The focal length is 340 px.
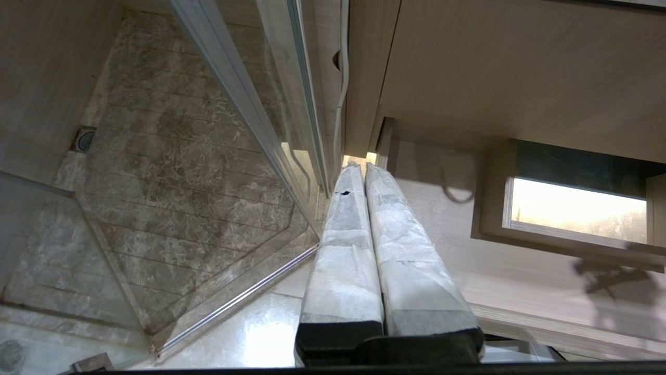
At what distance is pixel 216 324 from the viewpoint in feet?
3.130

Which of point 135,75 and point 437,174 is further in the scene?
point 135,75

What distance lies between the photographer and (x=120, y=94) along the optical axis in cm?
112.8

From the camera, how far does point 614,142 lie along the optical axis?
0.572 meters

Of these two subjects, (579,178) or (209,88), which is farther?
(209,88)

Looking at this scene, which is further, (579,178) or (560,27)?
(579,178)

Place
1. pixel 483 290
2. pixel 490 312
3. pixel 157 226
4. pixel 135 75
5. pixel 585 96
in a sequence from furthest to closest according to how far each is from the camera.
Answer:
pixel 135 75
pixel 157 226
pixel 483 290
pixel 490 312
pixel 585 96

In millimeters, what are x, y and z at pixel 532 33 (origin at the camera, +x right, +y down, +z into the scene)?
(218, -173, 361)

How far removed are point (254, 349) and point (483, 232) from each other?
2.233 ft

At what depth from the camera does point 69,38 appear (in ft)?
3.389

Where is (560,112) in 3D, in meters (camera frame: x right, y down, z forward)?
(0.346, -0.122, 0.505)

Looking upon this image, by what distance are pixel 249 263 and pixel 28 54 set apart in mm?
835

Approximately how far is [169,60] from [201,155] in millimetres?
374

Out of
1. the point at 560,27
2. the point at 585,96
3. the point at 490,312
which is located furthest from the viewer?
the point at 490,312

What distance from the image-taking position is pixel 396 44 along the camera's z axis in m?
0.424

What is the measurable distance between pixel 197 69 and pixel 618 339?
1313 mm

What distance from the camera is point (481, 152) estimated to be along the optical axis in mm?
784

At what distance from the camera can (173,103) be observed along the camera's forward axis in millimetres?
1110

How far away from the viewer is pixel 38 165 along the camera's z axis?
1.007 m

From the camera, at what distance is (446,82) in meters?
0.484

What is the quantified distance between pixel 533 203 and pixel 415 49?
57.2cm

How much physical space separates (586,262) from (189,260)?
101.5 centimetres

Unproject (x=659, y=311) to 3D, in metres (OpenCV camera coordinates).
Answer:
(0.716, 0.257, 0.732)
